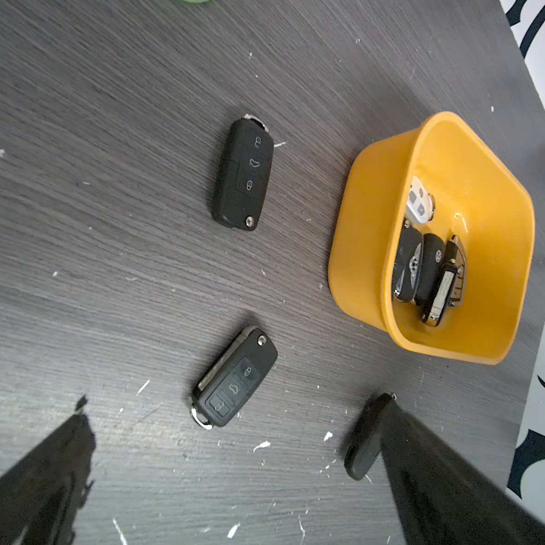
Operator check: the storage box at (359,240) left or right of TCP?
That's right.
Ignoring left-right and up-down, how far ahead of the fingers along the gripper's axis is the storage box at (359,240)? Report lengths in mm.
Roughly 146 mm ahead of the tips.
